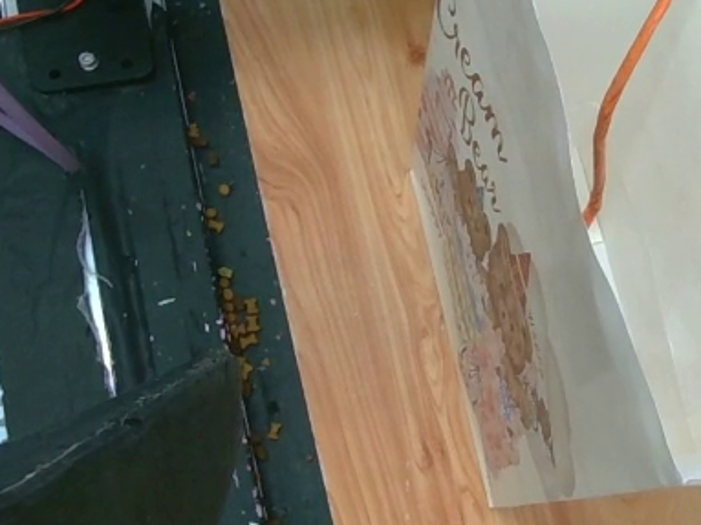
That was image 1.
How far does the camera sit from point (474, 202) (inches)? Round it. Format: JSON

{"value_in": 14}

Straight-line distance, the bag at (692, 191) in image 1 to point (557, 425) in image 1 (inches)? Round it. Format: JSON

{"value_in": 6}

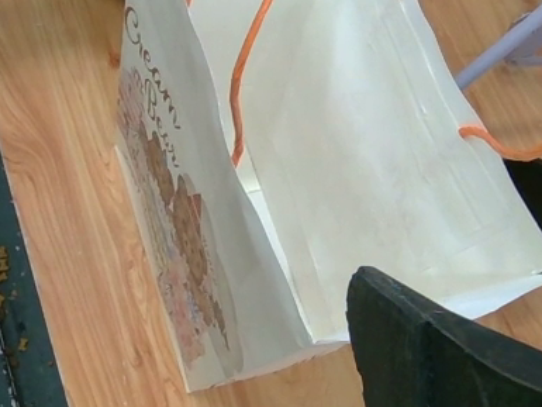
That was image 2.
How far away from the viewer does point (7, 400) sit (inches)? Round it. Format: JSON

{"value_in": 16}

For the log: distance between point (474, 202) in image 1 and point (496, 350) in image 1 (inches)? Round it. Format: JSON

{"value_in": 3}

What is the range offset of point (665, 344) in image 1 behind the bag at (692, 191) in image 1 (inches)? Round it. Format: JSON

{"value_in": 2}

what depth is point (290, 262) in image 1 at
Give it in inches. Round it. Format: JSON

{"value_in": 19}

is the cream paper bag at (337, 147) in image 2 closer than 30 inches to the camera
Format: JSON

{"value": true}

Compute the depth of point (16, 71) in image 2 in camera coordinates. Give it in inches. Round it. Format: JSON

{"value_in": 20}

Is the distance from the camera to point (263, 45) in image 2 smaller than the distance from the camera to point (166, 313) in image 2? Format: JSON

{"value": true}

